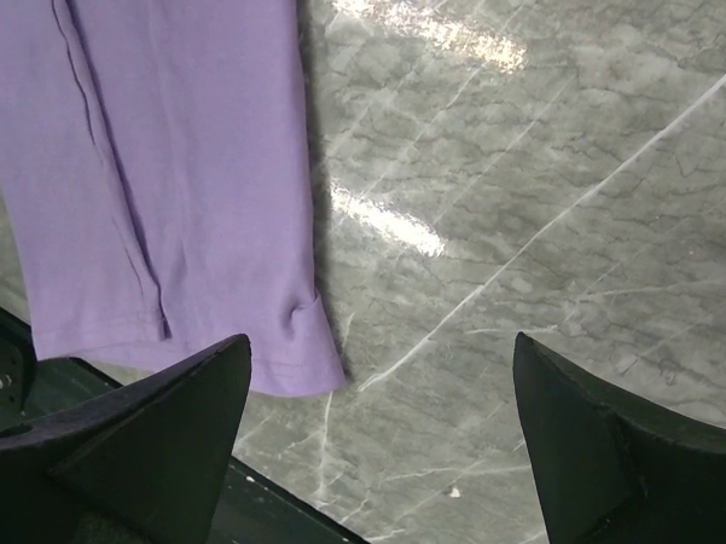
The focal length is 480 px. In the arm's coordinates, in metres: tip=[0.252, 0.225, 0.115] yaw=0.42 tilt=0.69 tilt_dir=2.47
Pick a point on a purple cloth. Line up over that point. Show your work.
Purple cloth: pixel (154, 154)
Where the gripper would land: (460, 273)
Error right in the image: about -0.191 m
Error up in the image: about 0.059 m
Image right, in the arm's axes = (cos(yaw), sin(yaw)) = (cos(0.42), sin(0.42)) = (0.913, 0.408)
Image up, in the arm's axes = (-sin(yaw), cos(yaw)) = (-0.408, 0.913)
Move = error right * image right + error up * image up = -0.191 * (0.913, 0.408) + 0.059 * (-0.408, 0.913) = (-0.198, -0.024) m
Target = tip + move = (0.252, 0.225) + (-0.198, -0.024) = (0.054, 0.201) m
Length of the move = sqrt((-0.198)^2 + (-0.024)^2) = 0.199 m
Lined up already (within 0.02 m)? 0.199 >= 0.02, so no
